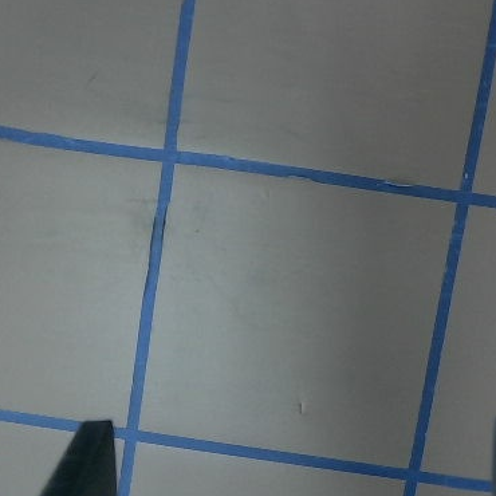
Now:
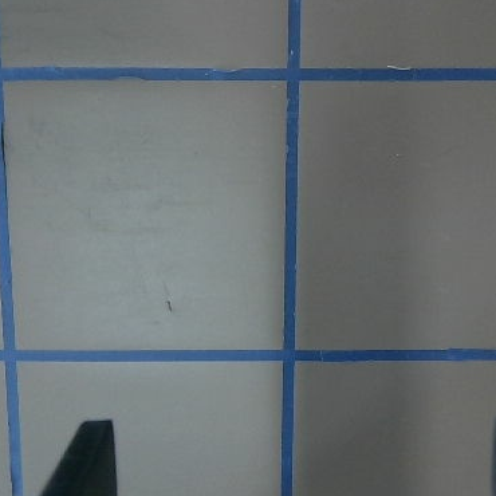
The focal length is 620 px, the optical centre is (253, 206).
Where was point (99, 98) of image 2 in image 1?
[267, 193]
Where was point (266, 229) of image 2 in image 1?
[411, 346]
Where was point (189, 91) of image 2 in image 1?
[358, 199]
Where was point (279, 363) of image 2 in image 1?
[402, 483]
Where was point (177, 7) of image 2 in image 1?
[360, 116]
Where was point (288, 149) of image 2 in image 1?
[447, 270]
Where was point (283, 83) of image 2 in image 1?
[453, 205]
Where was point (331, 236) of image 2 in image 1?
[476, 362]
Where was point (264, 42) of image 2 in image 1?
[440, 162]
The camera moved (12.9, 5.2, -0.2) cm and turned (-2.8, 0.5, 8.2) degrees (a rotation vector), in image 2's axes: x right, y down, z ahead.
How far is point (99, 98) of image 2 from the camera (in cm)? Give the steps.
In image 1: (267, 193)
Lens distortion: small
With the camera's turn undone = (267, 193) rotated by (2.8, -0.5, -8.2) degrees = (257, 161)
Parallax in x = 257 − 99 = 158 px
Pixels from centre = 257 − 253 = 4 px
Depth = (focal length × move right − pixels from centre × move ahead) / parallax = (620 × 12.9 − 4 × (-0.2)) / 158 = (7998 − (-0.8)) / 158 = 7998.8 / 158 = 50.6 cm
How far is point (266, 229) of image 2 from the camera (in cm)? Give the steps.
In image 1: (411, 346)
Lens distortion: small
With the camera's turn undone = (411, 346) rotated by (2.8, -0.5, -8.2) degrees = (420, 291)
Parallax in x = 420 − 266 = 154 px
Pixels from centre = 420 − 253 = 167 px
Depth = (focal length × move right − pixels from centre × move ahead) / parallax = (620 × 12.9 − 167 × (-0.2)) / 154 = (7998 − (-33.4)) / 154 = 8031.4 / 154 = 52.2 cm
